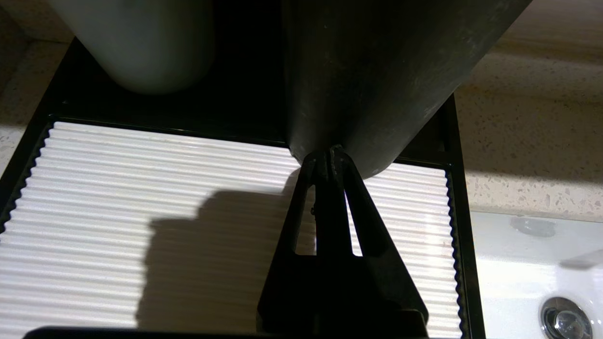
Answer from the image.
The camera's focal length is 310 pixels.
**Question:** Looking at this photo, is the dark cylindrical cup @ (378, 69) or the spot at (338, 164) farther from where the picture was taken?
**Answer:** the spot at (338, 164)

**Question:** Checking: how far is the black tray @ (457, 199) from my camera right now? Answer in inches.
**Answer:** approx. 6.1 in

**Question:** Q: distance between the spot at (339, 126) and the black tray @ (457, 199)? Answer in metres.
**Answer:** approx. 0.083 m

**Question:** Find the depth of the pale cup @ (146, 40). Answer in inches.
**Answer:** approx. 5.4 in

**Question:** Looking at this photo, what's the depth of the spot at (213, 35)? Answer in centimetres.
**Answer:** approx. 16.5 cm

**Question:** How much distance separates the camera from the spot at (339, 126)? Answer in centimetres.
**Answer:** approx. 11.0 cm

